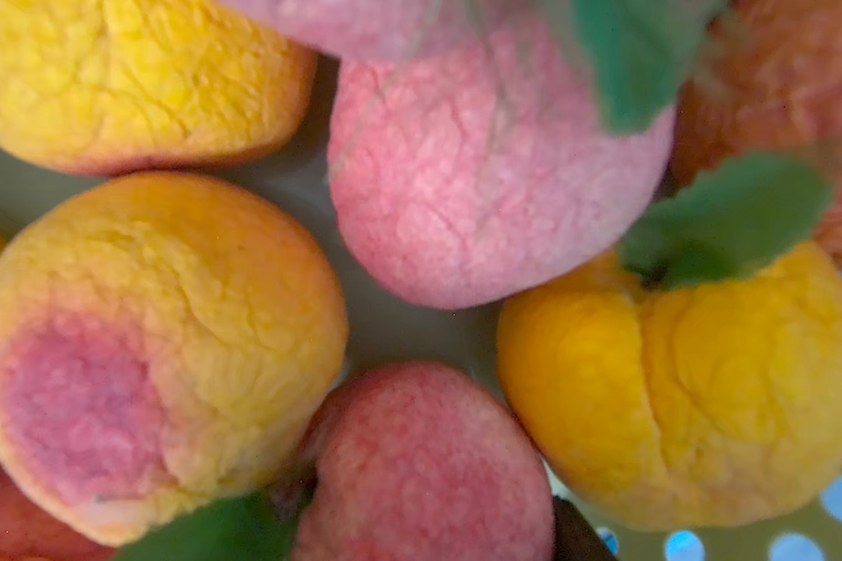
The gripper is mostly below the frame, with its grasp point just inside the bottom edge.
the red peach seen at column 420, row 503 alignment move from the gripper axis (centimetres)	right: 0.1 and up: 2.8
